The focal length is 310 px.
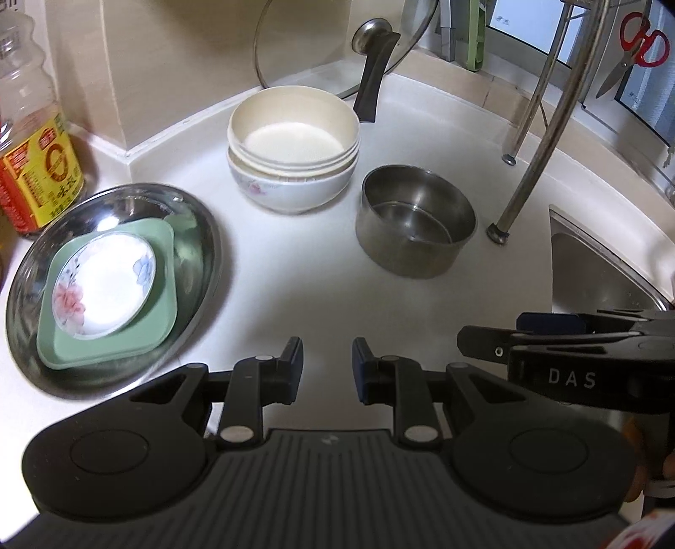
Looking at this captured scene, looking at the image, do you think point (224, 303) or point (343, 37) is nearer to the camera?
point (224, 303)

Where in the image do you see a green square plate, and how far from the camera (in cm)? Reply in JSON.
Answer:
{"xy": [162, 321], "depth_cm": 20.7}

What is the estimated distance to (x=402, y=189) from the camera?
1.045ft

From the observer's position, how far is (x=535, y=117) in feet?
1.393

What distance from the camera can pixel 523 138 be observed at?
1.417ft

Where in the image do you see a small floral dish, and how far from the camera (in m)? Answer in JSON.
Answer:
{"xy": [103, 289], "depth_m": 0.219}

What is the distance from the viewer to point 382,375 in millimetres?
100

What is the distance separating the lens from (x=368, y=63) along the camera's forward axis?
36.9cm

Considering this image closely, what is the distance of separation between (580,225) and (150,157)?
0.629 metres

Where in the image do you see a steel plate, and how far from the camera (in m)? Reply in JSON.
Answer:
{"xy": [198, 224], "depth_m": 0.242}

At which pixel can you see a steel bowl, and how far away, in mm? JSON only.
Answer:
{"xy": [415, 219], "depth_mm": 328}

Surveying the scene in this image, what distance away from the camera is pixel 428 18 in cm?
39.7

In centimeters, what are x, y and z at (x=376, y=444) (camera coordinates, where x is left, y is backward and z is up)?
(-1.0, -5.7, -3.6)

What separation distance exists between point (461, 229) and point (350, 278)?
0.398ft

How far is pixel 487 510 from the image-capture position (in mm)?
35

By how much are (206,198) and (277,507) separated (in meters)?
0.318

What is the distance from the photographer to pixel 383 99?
21.58 inches

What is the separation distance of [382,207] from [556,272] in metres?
0.383

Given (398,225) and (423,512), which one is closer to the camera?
(423,512)

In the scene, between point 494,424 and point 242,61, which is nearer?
point 494,424

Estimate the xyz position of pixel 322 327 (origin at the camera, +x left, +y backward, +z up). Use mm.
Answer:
(6, -237, -46)
